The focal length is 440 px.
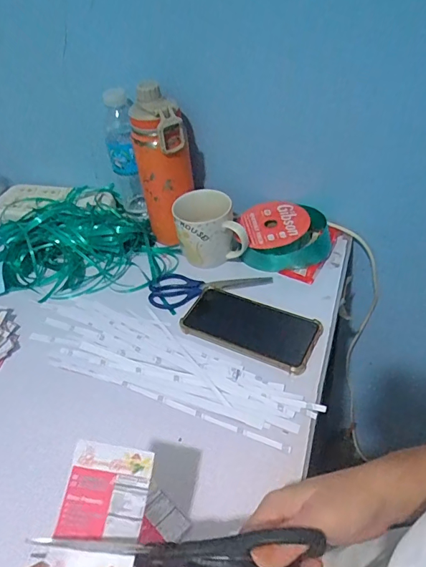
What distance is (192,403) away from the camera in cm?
49.5

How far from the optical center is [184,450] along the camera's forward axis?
0.460 meters

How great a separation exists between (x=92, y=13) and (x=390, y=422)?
0.957 metres

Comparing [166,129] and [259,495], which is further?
[166,129]

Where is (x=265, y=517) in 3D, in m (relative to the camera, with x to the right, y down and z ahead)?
(0.039, 0.173, 0.326)

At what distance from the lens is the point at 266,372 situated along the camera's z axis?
1.693ft

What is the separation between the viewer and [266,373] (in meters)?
0.515

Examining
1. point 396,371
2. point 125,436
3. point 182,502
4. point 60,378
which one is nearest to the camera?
point 182,502

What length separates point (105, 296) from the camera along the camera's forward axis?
0.634m

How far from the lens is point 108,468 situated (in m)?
0.325

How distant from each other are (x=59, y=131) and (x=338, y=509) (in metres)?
0.697

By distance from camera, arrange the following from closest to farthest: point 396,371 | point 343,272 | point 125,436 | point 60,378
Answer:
point 125,436
point 60,378
point 343,272
point 396,371

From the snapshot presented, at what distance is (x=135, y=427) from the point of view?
482 mm

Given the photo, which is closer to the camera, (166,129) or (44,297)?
(166,129)

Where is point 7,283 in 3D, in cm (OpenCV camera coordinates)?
(-31.4, -0.1, 67.4)

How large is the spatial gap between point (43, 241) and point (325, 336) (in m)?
0.447

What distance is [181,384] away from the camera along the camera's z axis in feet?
1.683

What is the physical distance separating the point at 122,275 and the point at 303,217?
28.4cm

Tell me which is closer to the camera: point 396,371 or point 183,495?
point 183,495

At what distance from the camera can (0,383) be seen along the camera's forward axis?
21.98 inches

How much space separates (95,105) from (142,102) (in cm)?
11.9

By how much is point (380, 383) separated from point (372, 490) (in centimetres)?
63.9

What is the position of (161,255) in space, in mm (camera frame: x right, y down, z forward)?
(-81, -44, 691)
